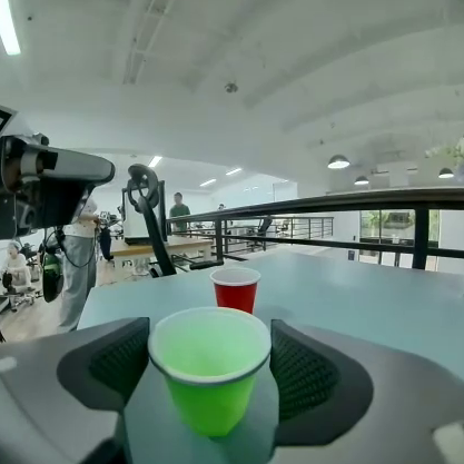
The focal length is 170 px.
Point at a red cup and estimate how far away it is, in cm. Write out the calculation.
Location: (235, 289)
Edge pixels: (212, 283), (256, 292)
Span in the image = √((256 − 212)² + (292 − 283)²) = 45 px
Real span ≈ 6.1 cm
Distance = focal length × real span ÷ span in the image = 170 × 6.1 ÷ 45 = 23.0 cm
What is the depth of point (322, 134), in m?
3.70
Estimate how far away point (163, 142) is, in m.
2.69
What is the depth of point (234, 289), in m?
0.21
